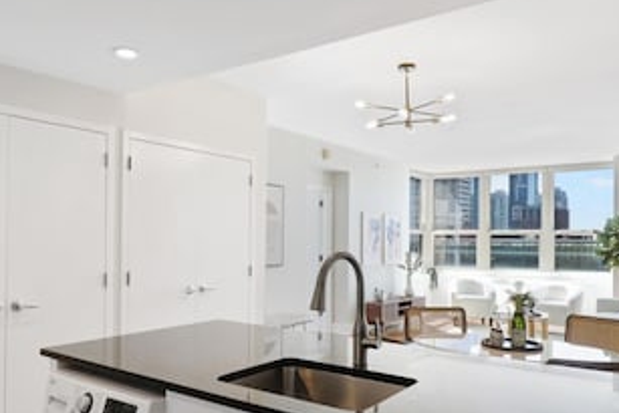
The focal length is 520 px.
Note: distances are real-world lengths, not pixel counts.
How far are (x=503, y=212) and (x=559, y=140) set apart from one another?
2.62m

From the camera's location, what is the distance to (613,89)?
13.8 feet

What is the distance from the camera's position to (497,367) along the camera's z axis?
1682 millimetres

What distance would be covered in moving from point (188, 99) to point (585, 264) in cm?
698

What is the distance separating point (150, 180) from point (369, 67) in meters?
1.71

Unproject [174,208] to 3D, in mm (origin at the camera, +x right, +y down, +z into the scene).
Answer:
(-958, 27, 3654)

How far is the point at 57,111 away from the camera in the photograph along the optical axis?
308 cm

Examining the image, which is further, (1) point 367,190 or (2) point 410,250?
(2) point 410,250

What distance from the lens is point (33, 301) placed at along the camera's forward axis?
290 cm

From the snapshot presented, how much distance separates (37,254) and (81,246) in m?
0.26

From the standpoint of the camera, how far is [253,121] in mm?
4348

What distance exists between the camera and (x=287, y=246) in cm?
579

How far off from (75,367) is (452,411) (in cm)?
129

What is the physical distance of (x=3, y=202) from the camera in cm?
281

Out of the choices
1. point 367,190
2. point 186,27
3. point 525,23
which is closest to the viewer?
point 186,27

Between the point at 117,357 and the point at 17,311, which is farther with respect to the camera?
the point at 17,311

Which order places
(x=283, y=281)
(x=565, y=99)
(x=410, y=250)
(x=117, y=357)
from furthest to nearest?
1. (x=410, y=250)
2. (x=283, y=281)
3. (x=565, y=99)
4. (x=117, y=357)

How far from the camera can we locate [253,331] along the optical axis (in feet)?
7.54

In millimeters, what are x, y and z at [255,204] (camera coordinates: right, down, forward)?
(-460, -2, 4327)

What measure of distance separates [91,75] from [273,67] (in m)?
1.21

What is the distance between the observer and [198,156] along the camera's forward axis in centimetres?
384

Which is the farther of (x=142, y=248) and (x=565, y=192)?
(x=565, y=192)

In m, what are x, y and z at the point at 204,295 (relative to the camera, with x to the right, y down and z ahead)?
(-0.79, 0.68, 3.84)
